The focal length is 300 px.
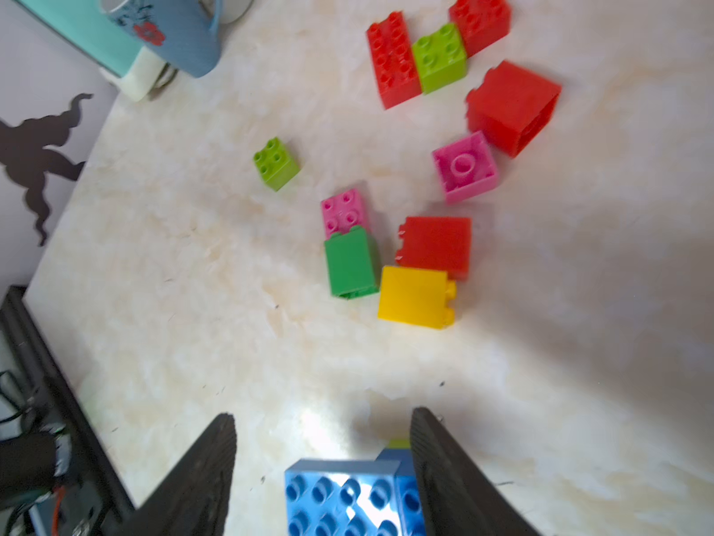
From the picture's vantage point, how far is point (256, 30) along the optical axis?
12.89 inches

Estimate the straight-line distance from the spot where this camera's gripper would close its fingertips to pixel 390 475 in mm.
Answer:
77

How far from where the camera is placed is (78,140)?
440mm

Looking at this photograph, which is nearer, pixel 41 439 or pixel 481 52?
pixel 481 52

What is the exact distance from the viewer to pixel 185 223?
1.038 feet

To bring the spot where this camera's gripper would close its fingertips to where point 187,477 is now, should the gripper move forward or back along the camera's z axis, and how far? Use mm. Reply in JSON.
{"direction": "back", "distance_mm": 31}

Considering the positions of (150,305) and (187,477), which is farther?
(150,305)

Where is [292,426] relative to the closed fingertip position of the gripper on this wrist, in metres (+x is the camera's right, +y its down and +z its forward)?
(-0.041, 0.068, 0.139)

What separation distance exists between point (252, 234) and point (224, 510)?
0.743 feet

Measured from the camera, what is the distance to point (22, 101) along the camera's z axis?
1.219ft

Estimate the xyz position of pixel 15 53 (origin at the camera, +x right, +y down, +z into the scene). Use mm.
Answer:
(-469, -274, 349)

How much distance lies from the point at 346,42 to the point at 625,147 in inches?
9.11

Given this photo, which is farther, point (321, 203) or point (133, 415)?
point (133, 415)

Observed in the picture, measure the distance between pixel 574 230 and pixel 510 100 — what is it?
0.083m

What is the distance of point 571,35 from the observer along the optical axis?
0.706 ft

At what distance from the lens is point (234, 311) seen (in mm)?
273

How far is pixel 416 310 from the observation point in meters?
0.188

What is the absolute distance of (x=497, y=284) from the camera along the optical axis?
20.5 cm

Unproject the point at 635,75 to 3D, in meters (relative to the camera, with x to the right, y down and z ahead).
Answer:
(0.167, -0.109, 0.200)

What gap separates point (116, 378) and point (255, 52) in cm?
37.9

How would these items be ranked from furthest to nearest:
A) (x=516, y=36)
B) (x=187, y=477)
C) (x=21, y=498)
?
1. (x=21, y=498)
2. (x=516, y=36)
3. (x=187, y=477)

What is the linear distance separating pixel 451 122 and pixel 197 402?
31.3 centimetres

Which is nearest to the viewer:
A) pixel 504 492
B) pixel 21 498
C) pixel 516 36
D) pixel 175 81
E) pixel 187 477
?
pixel 187 477

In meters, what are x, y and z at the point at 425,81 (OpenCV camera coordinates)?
(0.050, -0.132, 0.231)

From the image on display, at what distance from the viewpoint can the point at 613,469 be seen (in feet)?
0.571

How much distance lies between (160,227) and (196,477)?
13.39 inches

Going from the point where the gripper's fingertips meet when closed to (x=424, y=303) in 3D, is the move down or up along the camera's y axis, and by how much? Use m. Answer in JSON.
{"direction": "up", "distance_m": 0.028}
